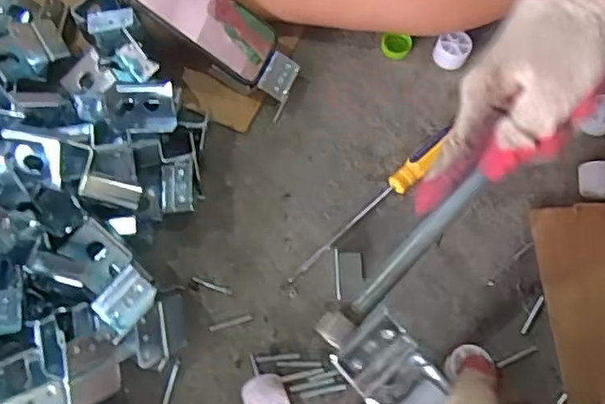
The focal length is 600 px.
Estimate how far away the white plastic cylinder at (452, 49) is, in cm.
63.0
